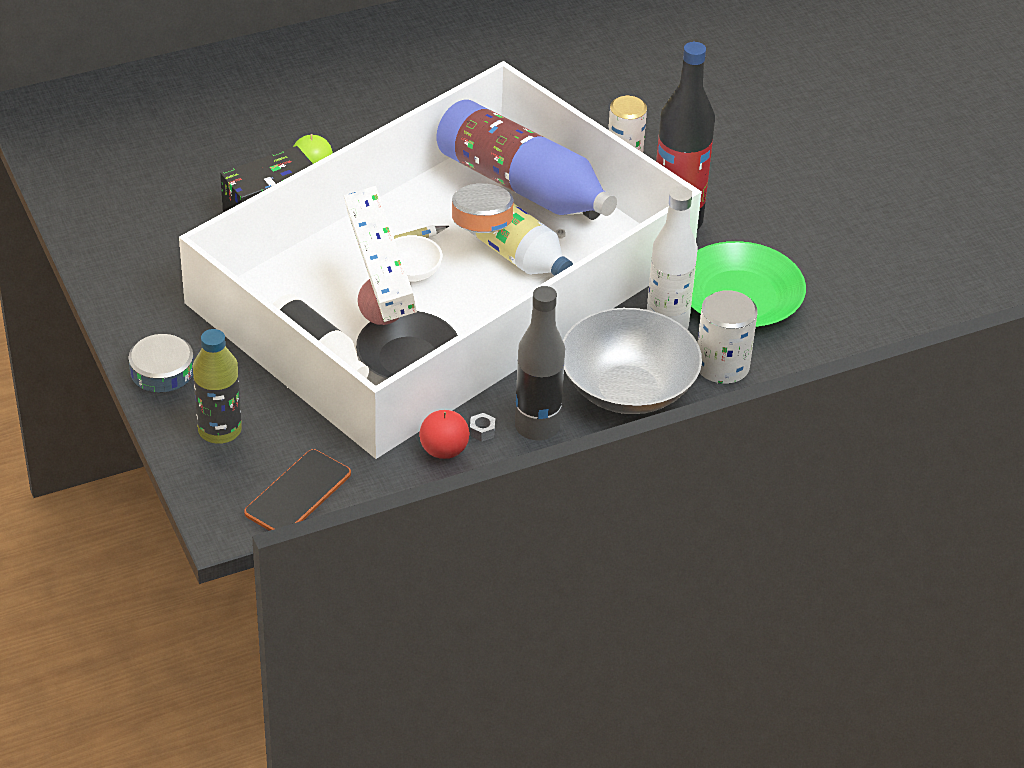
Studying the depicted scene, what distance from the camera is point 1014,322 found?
2.807 metres

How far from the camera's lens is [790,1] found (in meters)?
3.844

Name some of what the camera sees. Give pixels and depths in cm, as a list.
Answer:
- can (482, 208): 326.5 cm
- plate (401, 342): 322.8 cm

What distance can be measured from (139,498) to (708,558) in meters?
1.622

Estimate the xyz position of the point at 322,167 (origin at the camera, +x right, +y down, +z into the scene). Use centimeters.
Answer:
(-26.4, -30.2, 332.2)

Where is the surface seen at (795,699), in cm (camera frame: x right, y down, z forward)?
(37.7, 41.9, 316.1)

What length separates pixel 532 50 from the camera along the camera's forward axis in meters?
3.726

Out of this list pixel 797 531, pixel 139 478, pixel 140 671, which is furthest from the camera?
pixel 139 478

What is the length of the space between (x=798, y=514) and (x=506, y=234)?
67.0cm

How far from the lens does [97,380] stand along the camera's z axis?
13.402 feet

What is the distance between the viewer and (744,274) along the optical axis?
3.356 meters

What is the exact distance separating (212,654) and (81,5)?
1.104 meters

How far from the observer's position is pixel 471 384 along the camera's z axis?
314.6 centimetres

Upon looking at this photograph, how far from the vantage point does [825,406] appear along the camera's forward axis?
108.67 inches

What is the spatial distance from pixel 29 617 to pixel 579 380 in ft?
4.262

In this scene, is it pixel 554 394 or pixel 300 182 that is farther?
pixel 300 182

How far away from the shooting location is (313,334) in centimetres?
315.4

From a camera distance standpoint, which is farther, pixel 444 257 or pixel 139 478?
pixel 139 478
